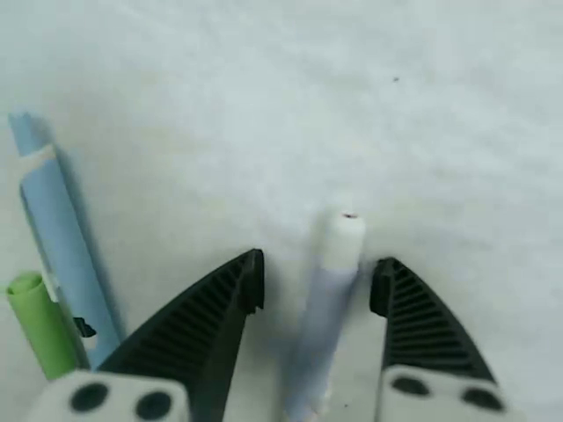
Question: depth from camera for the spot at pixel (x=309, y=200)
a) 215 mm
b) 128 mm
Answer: b) 128 mm

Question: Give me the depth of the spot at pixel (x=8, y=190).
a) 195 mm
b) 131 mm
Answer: b) 131 mm

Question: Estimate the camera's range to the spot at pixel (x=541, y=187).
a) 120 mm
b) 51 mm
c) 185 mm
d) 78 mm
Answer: a) 120 mm

